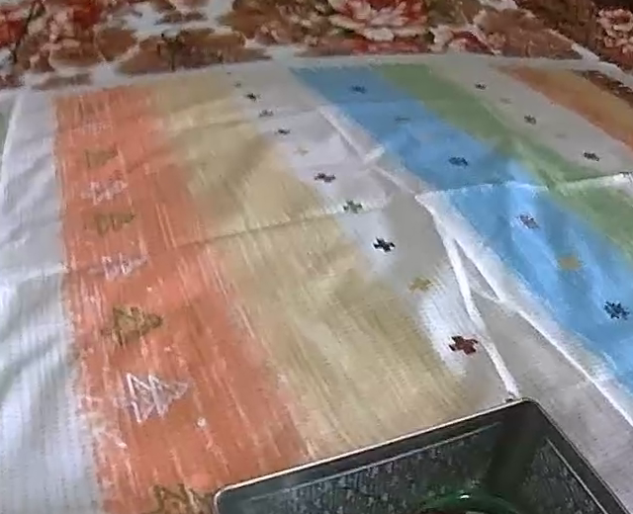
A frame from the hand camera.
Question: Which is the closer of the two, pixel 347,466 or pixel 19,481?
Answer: pixel 347,466

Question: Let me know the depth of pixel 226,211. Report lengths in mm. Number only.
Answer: 493

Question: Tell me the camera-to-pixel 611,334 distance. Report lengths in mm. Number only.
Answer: 389

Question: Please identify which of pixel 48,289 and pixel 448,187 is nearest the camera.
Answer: pixel 48,289

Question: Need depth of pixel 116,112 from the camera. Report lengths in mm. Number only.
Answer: 680

